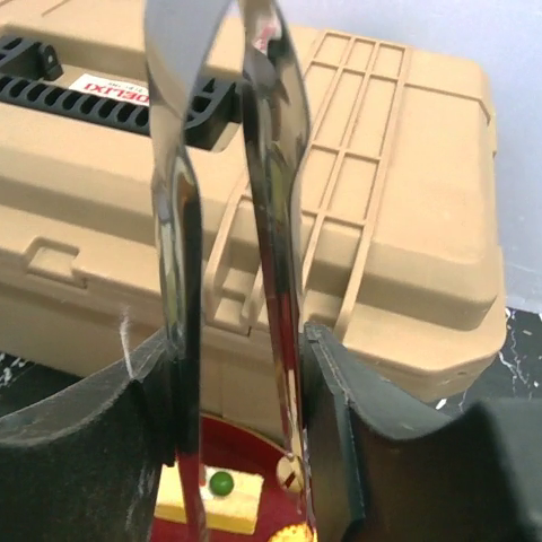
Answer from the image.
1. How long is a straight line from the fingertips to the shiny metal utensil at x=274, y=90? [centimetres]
7.9 centimeters
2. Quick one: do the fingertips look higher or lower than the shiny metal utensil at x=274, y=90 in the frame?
lower
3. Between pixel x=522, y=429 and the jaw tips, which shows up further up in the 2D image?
the jaw tips
